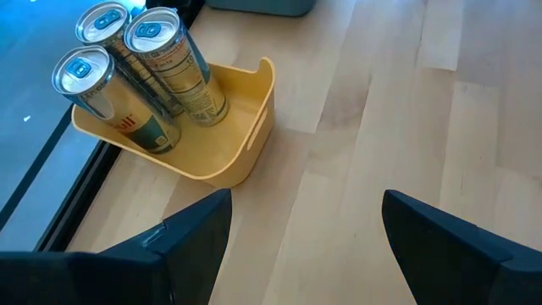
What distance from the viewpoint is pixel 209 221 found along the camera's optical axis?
0.084 metres

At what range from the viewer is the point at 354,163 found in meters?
0.304

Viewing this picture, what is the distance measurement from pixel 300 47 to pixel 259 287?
306mm

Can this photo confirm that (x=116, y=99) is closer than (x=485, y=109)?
Yes

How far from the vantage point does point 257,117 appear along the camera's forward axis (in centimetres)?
25.2

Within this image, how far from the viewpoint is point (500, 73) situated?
0.318 m

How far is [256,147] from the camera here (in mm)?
293

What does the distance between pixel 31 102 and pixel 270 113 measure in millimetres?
2014

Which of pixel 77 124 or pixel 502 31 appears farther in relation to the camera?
pixel 502 31

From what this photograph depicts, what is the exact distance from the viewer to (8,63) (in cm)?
182.9

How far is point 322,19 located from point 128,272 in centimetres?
42.1

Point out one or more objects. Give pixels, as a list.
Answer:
- yellow tray [246,127]

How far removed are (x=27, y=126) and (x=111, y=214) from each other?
1.775 meters

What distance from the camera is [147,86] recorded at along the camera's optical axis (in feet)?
1.001

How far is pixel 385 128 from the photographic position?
1.032ft

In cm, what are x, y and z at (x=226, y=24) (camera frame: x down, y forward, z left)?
(-20.3, 42.4, 7.3)

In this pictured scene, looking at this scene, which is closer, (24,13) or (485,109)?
(485,109)

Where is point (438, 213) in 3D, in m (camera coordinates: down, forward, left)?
(0.018, 0.081, -0.049)
